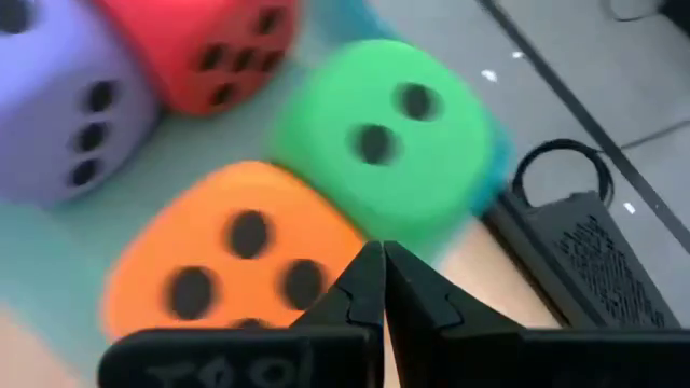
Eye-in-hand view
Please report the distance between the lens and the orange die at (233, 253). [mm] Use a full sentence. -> Looking through the camera, the orange die at (233, 253) is about 128 millimetres away.
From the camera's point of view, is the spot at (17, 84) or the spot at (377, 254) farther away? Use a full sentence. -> Ranking the spot at (377, 254) and the spot at (17, 84) by depth, the farther comes out as the spot at (17, 84).
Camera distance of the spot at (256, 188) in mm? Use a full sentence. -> Relative to the camera, the spot at (256, 188) sits at a depth of 133 millimetres.
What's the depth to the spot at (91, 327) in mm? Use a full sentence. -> The distance between the lens and the spot at (91, 327) is 185 millimetres.
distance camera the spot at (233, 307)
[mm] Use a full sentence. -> Measured from the camera, the spot at (233, 307) is 124 millimetres away.
